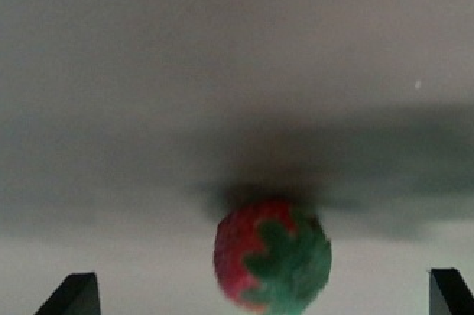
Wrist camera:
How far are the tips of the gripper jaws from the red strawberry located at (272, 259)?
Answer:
15mm.
